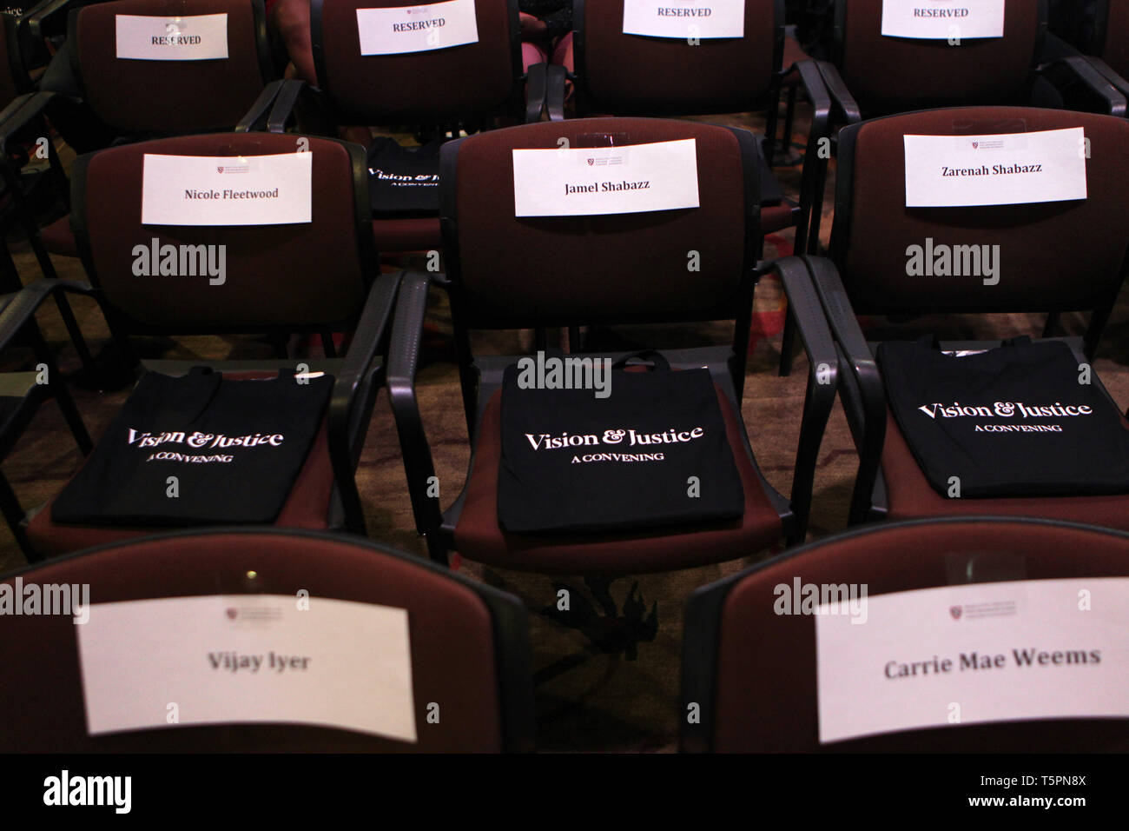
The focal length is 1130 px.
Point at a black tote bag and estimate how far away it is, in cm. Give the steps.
Position in the image: (198, 451)
Endpoints: (51, 510), (324, 408)
Apparent size = √((324 − 51)² + (510 − 408)²) = 291 px
Real size ≈ 40.4 cm
Distance from the camera = focal length × real size / apparent size = 1130 × 40.4 / 291 = 156.9 cm
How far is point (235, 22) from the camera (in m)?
2.276
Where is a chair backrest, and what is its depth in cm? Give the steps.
Position in the image: (602, 243)
Endpoints: (444, 241), (757, 225)
Apparent size = √((757 − 444)² + (241 − 225)²) = 313 px
Real size ≈ 46.2 cm
Distance from the camera = focal length × real size / apparent size = 1130 × 46.2 / 313 = 166.8 cm
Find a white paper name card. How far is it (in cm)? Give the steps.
Position in the image: (247, 662)
Endpoints: (82, 659), (410, 666)
Apparent size = √((410 − 82)² + (666 − 659)²) = 328 px
Real size ≈ 30.5 cm
Distance from the camera = focal length × real size / apparent size = 1130 × 30.5 / 328 = 105.1 cm
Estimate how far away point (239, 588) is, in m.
1.056
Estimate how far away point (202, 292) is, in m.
1.720
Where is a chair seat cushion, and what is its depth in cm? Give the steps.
Position in the image: (609, 546)
Endpoints: (459, 517), (780, 526)
Apparent size = √((780 − 459)² + (526 − 517)²) = 321 px
Real size ≈ 41.3 cm
Distance from the camera = focal length × real size / apparent size = 1130 × 41.3 / 321 = 145.4 cm
